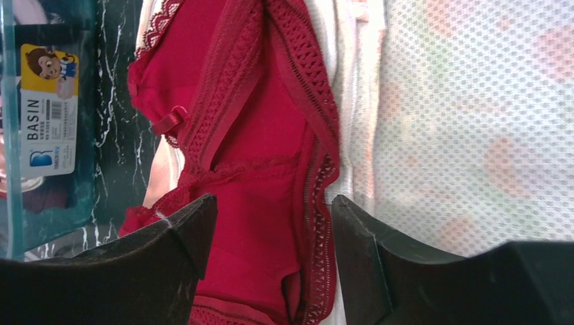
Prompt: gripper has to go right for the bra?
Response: no

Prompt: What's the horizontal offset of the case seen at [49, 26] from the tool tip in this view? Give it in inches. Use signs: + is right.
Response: -8

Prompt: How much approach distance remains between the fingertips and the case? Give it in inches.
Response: 8

